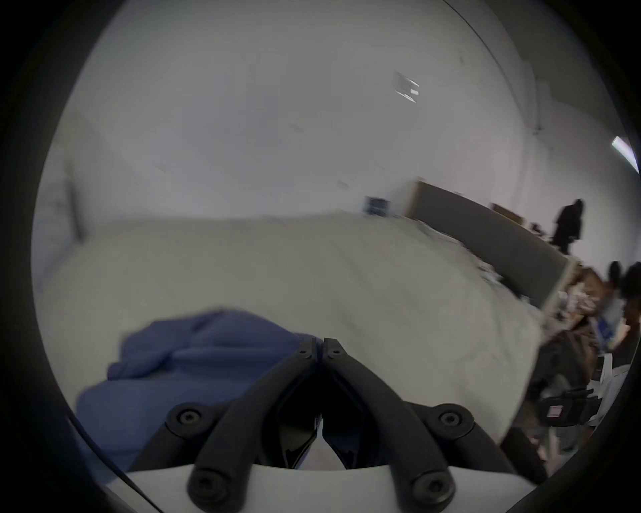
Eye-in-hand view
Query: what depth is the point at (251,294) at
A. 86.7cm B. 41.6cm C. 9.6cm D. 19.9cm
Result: B
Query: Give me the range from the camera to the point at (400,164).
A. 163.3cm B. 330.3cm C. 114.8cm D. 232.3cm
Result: C
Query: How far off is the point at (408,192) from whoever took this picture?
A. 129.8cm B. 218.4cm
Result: A
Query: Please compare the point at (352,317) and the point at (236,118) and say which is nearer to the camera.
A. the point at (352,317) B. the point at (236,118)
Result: A
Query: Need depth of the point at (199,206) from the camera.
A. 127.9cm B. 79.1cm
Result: B
